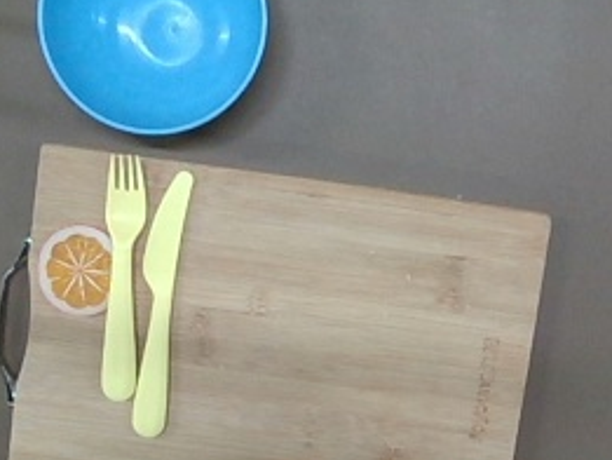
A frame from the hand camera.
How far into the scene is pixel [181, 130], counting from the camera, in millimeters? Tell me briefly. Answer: The camera sees pixel [181, 130] at a depth of 551 mm.
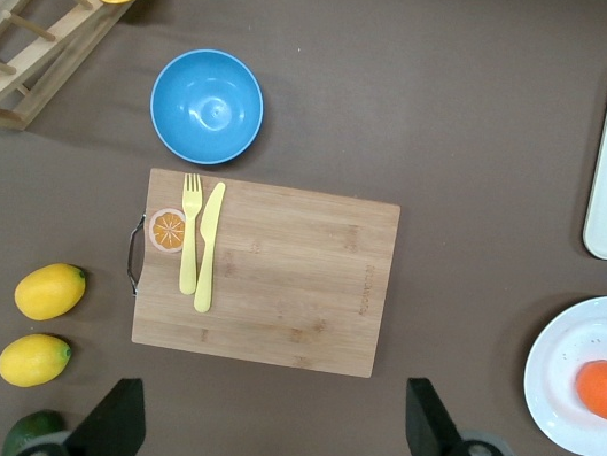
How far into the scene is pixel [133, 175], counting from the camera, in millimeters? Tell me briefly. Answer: The camera sees pixel [133, 175] at a depth of 589 mm.
